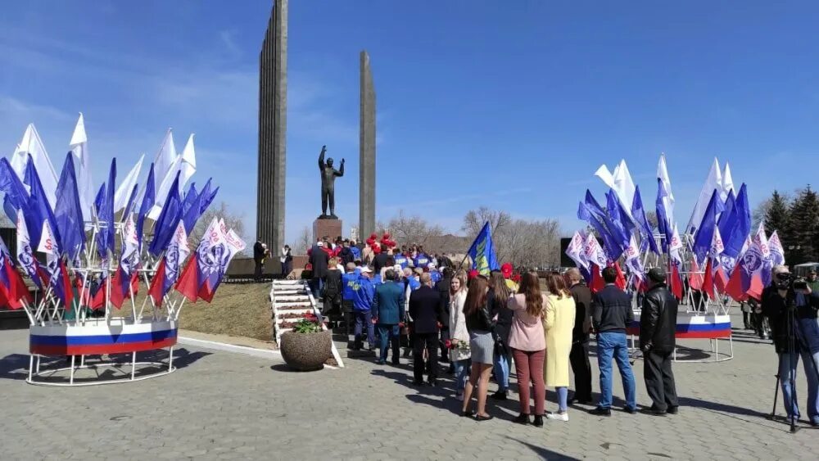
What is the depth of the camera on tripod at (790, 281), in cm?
667.4
